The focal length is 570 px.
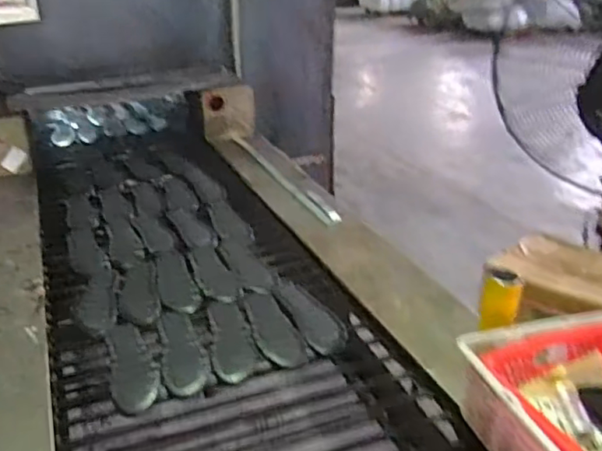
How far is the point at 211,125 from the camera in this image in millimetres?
2377

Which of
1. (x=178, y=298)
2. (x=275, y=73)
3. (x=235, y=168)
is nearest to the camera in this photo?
(x=178, y=298)

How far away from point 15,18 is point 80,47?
0.973 feet

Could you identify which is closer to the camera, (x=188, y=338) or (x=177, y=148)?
(x=188, y=338)

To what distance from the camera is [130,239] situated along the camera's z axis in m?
1.704

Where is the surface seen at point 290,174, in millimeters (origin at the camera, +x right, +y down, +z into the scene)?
(-45, -191, 2162)

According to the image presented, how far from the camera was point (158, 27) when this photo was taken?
8.177 ft

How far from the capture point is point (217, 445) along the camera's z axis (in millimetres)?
1775

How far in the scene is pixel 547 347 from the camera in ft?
3.660

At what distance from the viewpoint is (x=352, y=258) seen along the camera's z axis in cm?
152.3

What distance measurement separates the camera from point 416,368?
4.307ft

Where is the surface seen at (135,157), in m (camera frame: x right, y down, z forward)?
(-0.686, -0.282, 2.301)

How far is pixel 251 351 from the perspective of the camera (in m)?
1.284

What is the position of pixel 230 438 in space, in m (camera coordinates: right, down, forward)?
(-0.225, 0.680, 1.796)

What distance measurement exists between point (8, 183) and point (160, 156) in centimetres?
59.0

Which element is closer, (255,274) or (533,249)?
(255,274)

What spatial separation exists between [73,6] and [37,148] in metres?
0.628

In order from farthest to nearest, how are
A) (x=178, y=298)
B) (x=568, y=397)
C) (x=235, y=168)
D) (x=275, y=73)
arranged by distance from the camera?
(x=275, y=73)
(x=235, y=168)
(x=178, y=298)
(x=568, y=397)

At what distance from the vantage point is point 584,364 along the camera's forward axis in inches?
44.99

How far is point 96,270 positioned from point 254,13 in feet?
4.860

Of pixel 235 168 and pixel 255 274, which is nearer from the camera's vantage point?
pixel 255 274

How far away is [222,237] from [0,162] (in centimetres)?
96.4

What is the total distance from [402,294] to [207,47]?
159.9 cm
